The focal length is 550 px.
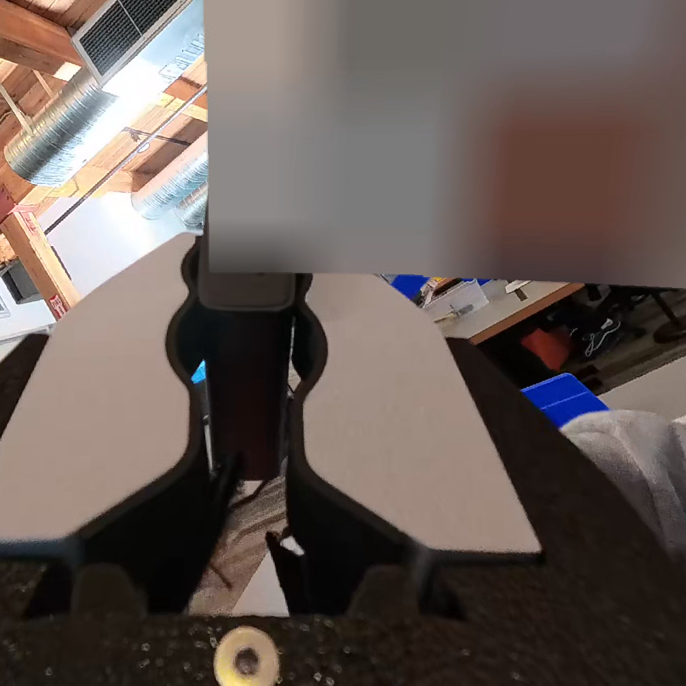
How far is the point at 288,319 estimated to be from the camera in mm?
104

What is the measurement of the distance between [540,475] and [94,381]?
0.208 feet

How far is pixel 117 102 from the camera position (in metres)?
2.749

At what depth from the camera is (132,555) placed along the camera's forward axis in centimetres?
6.8

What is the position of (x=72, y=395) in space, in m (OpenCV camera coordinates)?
(-0.041, 0.008, 0.077)

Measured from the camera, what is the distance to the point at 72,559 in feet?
0.200

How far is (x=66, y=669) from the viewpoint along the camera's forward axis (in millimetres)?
49

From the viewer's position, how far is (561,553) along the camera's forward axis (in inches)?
2.81

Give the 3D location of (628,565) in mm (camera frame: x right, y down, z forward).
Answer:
(30, 24, 72)

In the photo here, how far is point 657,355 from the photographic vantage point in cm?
298.0

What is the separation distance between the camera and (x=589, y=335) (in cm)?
356.1

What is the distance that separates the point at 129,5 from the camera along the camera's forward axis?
7.850 feet

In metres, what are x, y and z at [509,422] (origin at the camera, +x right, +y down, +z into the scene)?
(0.022, 0.010, 0.086)
